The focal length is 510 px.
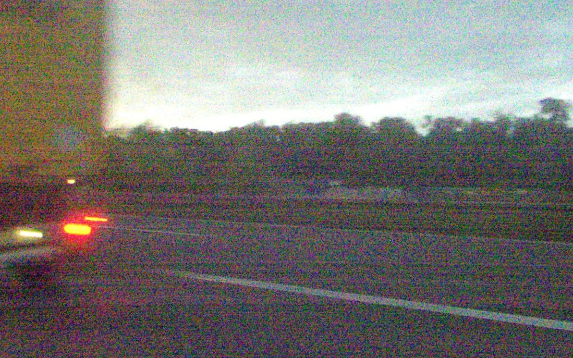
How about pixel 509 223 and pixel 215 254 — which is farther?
pixel 509 223

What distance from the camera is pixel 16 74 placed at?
4.43m

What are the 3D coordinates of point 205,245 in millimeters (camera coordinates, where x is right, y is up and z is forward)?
(-1607, -1243, 10020)

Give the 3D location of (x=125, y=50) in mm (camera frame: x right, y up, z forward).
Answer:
(-1803, 1389, 5623)

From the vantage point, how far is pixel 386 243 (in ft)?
35.0

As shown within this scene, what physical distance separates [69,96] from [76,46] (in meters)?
0.50

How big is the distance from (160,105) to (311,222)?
356 inches

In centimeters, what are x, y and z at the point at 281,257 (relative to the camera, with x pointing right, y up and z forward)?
(-10, -127, 869)

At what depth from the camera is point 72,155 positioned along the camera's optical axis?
16.4ft

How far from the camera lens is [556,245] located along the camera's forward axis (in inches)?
439

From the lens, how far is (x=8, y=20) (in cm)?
434

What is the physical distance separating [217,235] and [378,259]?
13.9 ft

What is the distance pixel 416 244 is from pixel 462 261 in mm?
2240

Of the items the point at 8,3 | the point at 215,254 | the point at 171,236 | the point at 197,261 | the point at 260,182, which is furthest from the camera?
the point at 260,182

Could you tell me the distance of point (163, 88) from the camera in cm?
610

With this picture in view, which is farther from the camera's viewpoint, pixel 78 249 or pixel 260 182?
pixel 260 182

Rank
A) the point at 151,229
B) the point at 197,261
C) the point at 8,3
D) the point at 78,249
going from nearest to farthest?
the point at 8,3 → the point at 78,249 → the point at 197,261 → the point at 151,229

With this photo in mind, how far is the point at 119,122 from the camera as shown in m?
5.52

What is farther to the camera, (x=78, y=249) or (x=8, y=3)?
(x=78, y=249)

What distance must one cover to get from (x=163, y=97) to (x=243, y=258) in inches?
132

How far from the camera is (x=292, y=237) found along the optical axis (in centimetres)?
1136

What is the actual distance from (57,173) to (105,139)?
70 centimetres

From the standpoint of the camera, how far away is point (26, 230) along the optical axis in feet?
20.3
